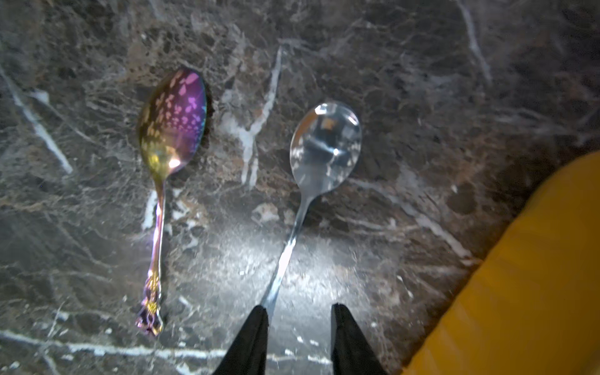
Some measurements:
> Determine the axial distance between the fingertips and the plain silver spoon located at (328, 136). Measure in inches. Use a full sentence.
The fingertips would draw even with the plain silver spoon located at (328, 136) after a forward move of 1.9 inches.
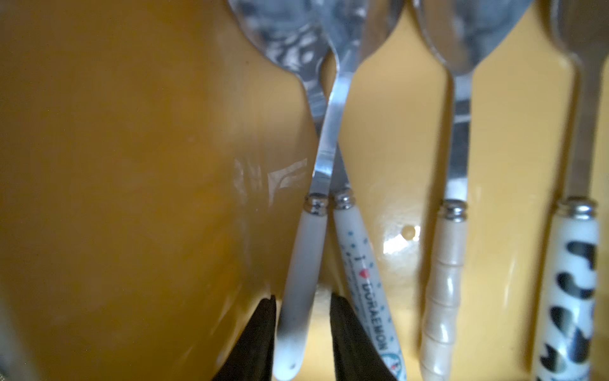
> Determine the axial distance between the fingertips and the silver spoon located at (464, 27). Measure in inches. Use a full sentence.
The fingertips would draw even with the silver spoon located at (464, 27) after a forward move of 0.7 inches.
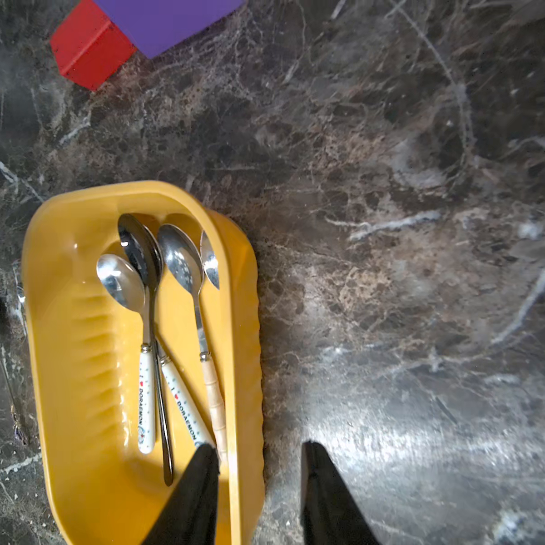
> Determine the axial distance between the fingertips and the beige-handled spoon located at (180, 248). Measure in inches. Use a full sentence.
The fingertips would draw even with the beige-handled spoon located at (180, 248) after a forward move of 5.2 inches.
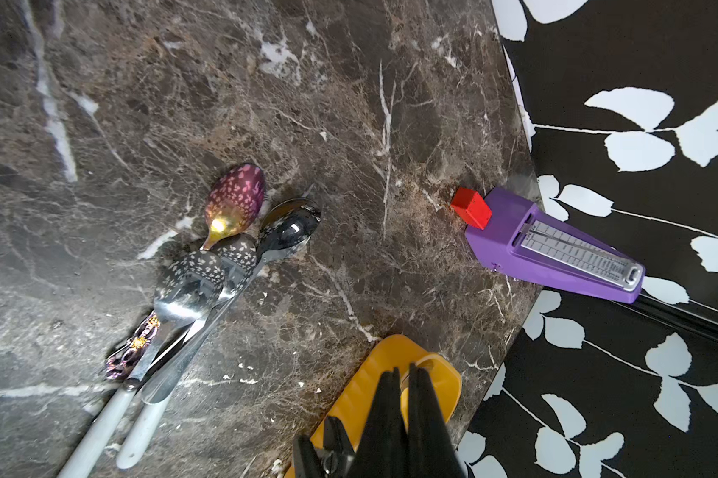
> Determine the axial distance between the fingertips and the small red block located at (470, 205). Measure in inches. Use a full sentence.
The fingertips would draw even with the small red block located at (470, 205) after a forward move of 10.9 inches.
